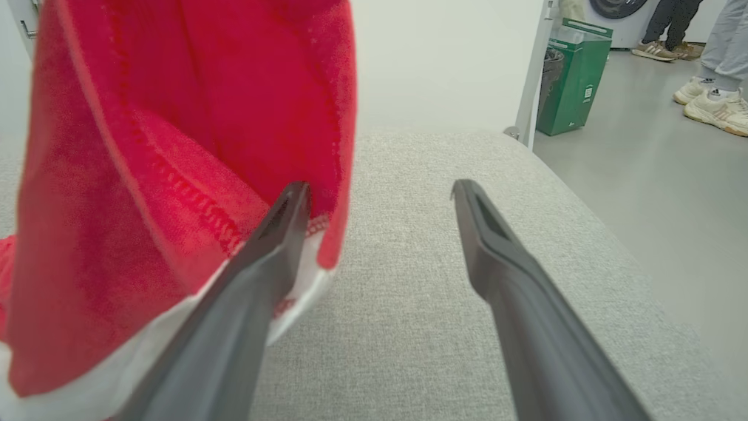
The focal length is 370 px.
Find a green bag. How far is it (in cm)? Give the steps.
Position in the image: (580, 39)
Edge pixels: (557, 134), (585, 23)
Apparent size = √((585 − 557)² + (134 − 23)²) = 114 px
Actual size ≈ 41.4 cm
Depth = focal length × actual size / apparent size = 370 × 41.4 / 114 = 134.4 cm
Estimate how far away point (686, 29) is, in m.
2.407
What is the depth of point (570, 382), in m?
0.054
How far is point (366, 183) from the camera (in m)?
0.345
